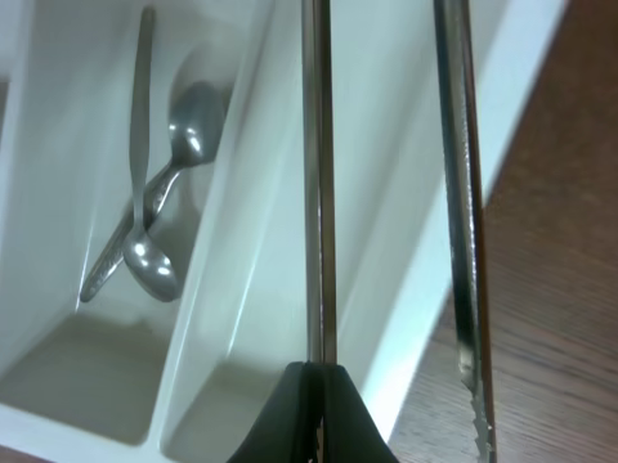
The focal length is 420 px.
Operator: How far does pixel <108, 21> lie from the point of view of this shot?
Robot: Approximately 7.2 in.
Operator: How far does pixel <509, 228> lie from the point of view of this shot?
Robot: Approximately 7.7 in.
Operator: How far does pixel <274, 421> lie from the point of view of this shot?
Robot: Approximately 2.6 in.
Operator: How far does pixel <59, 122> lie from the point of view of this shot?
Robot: Approximately 7.0 in.
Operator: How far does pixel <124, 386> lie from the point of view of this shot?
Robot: Approximately 8.0 in.
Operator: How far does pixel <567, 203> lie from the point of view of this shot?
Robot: Approximately 7.5 in.
